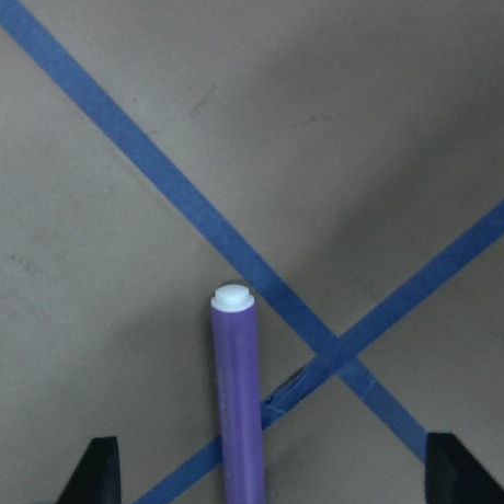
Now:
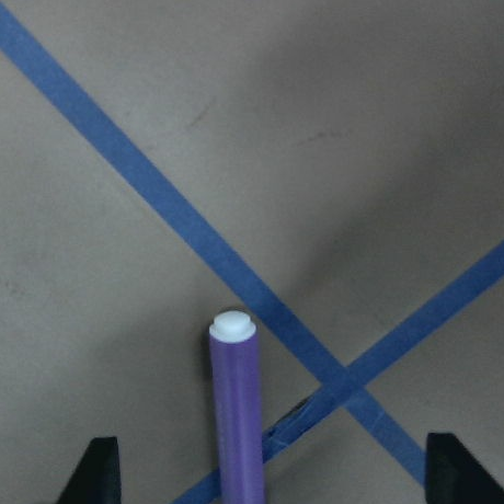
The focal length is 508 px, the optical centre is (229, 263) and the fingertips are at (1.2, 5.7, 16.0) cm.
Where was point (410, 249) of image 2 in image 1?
[397, 225]
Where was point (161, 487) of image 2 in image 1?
[165, 454]
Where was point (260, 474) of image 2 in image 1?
[259, 444]
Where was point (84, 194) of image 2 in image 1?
[94, 175]
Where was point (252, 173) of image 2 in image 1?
[249, 155]
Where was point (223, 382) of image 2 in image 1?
[224, 351]
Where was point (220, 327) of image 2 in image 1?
[221, 298]
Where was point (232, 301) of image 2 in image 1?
[232, 275]
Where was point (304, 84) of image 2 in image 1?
[297, 73]
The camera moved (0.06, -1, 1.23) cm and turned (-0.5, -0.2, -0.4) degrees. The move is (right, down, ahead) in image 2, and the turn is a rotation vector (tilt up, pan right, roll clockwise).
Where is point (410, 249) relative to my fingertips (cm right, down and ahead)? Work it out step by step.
In image 1: (397, 225)
Lens distortion: small
With the camera's turn undone = (397, 225) rotated by (0.5, 0.2, 0.4) degrees = (399, 222)
Parallax in y = 222 - 249 = -27 px
Pixels from centre = 222 - 263 = -41 px
Depth = (focal length * move down - pixels from centre * move ahead) / parallax = (508 * (-1) - (-41) * 1.23) / (-27) = (-508 - (-50.43)) / (-27) = -457.57 / (-27) = 16.9 cm
Right of the camera = (x - centre x) * depth / focal length = (410 - 229) * 16.9 / 508 = 6.0 cm
Down from the camera = (y - centre y) * depth / focal length = (249 - 263) * 16.9 / 508 = -0.5 cm
From the fingertips = (right, down, depth) - fingertips = (6.0, -0.5, 16.9) - (1.2, 5.7, 16.0) = (4.8, -6.2, 0.9) cm
Between the fingers? no
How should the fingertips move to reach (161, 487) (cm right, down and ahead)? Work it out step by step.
In image 1: (165, 454)
Lens distortion: small
With the camera's turn undone = (165, 454) rotated by (0.5, 0.2, 0.4) degrees = (166, 448)
Parallax in y = 448 - 487 = -39 px
Pixels from centre = 448 - 263 = 185 px
Depth = (focal length * move down - pixels from centre * move ahead) / parallax = (508 * (-1) - 185 * 1.23) / (-39) = (-508 - 227.55) / (-39) = -735.55 / (-39) = 18.9 cm
Right of the camera = (x - centre x) * depth / focal length = (161 - 229) * 18.9 / 508 = -2.5 cm
Down from the camera = (y - centre y) * depth / focal length = (487 - 263) * 18.9 / 508 = 8.3 cm
From the fingertips = (right, down, depth) - fingertips = (-2.5, 8.3, 18.9) - (1.2, 5.7, 16.0) = (-3.7, 2.6, 2.9) cm
Between the fingers? no
